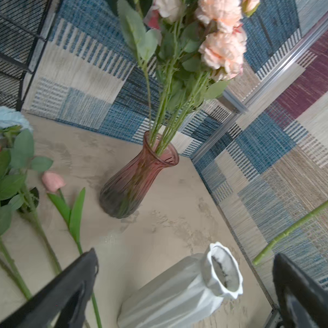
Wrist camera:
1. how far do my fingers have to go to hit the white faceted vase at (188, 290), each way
0.3cm right, 17.6cm down and 8.7cm forward to get there.
